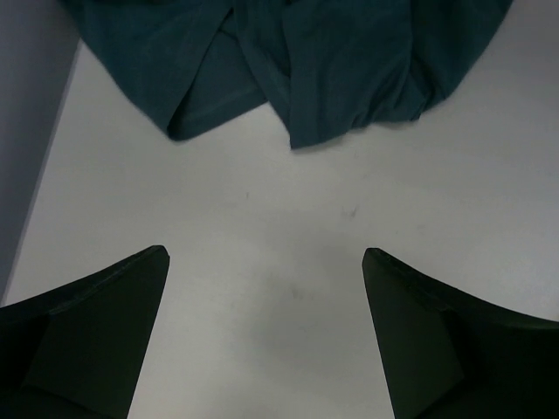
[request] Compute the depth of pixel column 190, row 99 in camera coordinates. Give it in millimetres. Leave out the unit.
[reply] 304
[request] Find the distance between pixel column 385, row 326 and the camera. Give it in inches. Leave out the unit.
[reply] 4.5
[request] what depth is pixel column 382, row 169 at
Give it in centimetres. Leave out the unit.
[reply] 30.0
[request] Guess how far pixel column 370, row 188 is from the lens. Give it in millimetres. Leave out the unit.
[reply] 303
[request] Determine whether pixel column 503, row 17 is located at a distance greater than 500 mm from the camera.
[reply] no
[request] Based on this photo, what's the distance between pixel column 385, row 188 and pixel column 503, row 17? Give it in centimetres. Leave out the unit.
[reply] 16.1
